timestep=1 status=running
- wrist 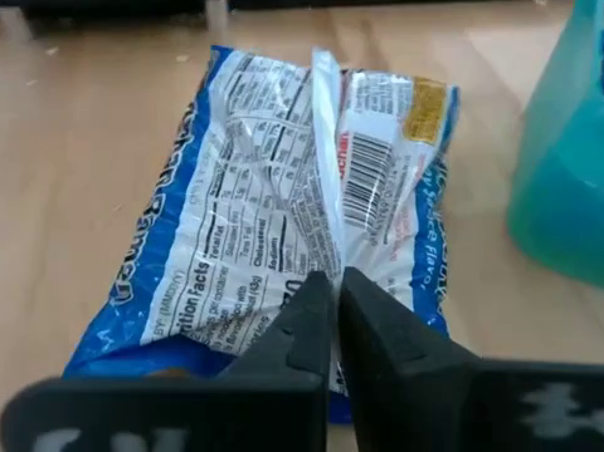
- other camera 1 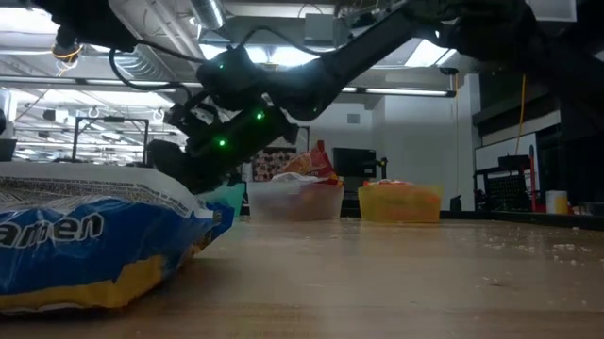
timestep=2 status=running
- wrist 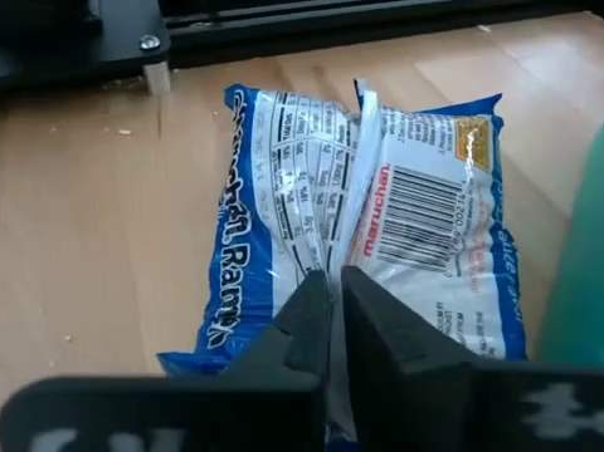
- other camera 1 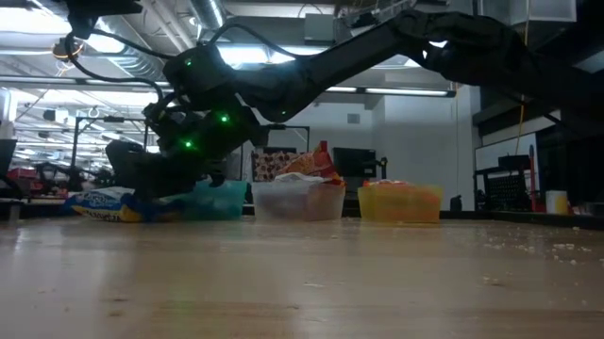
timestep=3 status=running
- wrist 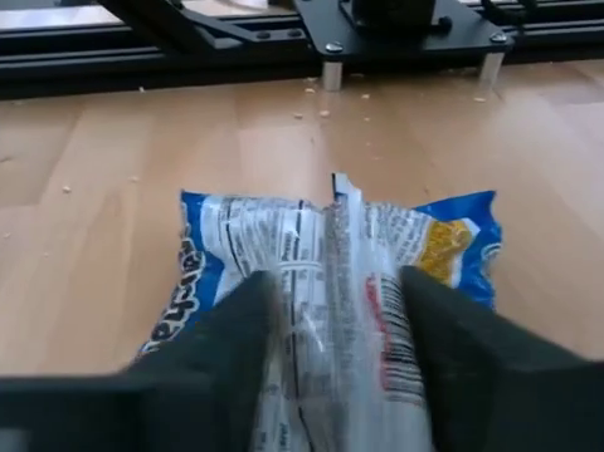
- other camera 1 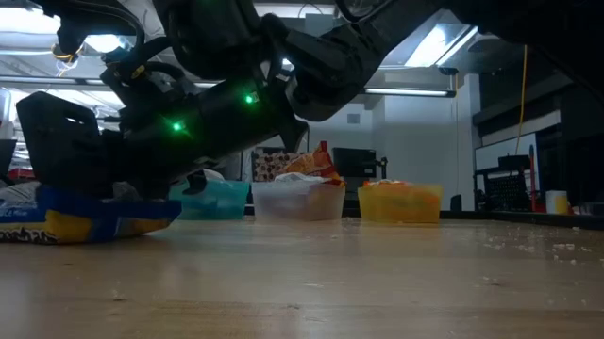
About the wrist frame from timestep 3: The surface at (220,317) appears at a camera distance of 77 mm.
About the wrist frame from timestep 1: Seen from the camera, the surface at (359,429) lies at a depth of 84 mm.
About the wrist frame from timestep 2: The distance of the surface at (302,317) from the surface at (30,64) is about 152 mm.
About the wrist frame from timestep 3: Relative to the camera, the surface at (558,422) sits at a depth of 52 mm.
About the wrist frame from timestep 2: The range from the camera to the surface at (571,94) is 181 mm.
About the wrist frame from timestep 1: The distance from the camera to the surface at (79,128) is 172 mm.
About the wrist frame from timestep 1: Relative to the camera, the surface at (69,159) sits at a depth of 161 mm.
